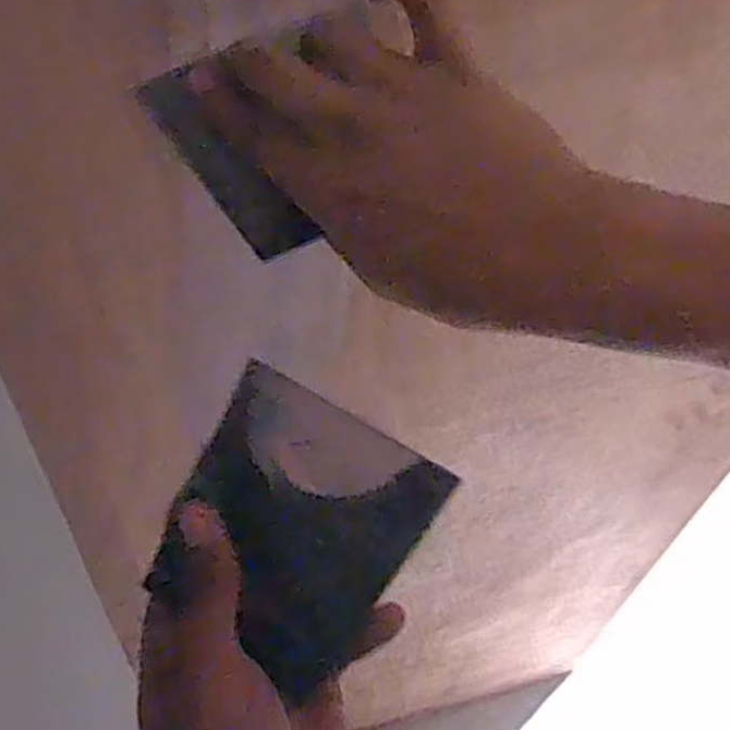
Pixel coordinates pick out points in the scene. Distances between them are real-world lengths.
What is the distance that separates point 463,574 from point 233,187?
0.713 m

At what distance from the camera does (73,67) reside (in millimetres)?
332

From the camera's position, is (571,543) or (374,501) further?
(571,543)

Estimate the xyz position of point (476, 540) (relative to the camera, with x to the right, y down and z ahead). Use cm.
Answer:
(11.9, 18.8, 87.9)

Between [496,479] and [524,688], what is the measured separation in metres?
0.794

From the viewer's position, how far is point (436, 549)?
2.905 ft

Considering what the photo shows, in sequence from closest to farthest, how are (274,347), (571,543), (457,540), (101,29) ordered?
1. (101,29)
2. (274,347)
3. (457,540)
4. (571,543)

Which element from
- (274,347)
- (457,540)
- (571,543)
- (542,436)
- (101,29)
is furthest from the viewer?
(571,543)

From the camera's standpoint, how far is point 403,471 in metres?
0.300

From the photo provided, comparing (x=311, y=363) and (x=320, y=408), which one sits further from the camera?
(x=311, y=363)

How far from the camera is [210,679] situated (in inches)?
11.41

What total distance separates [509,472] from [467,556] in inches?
6.06

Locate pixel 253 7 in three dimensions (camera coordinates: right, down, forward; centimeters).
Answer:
(-4.8, -15.4, 33.4)

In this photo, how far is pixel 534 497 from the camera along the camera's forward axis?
849mm

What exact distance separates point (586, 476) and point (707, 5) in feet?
1.768

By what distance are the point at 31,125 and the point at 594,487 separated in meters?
0.710

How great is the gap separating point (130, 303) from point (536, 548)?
64.5 cm

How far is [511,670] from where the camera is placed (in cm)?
137.3

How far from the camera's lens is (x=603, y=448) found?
0.830 meters

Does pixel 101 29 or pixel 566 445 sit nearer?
pixel 101 29

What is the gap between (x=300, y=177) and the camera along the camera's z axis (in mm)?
292

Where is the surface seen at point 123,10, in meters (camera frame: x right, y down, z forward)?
(-0.101, -0.148, 0.320)

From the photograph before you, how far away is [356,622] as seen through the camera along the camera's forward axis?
295 millimetres
